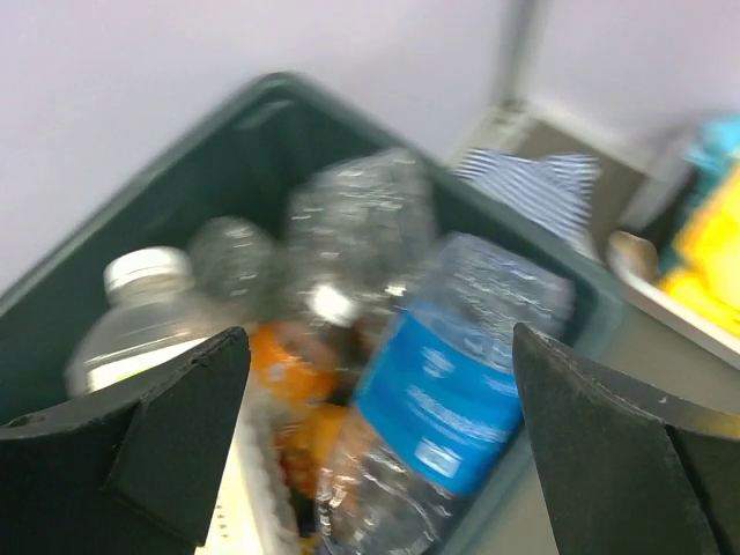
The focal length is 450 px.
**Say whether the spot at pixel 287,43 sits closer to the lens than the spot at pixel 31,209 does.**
Nope.

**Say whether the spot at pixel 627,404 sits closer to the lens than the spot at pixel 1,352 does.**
Yep.

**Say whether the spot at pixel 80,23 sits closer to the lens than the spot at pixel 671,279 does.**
Yep.

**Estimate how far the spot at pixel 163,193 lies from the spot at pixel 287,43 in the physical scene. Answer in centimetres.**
13.9 cm.

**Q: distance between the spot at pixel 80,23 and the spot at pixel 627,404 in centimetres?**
27.4 cm.

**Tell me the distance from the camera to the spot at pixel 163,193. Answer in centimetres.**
29.5 cm.

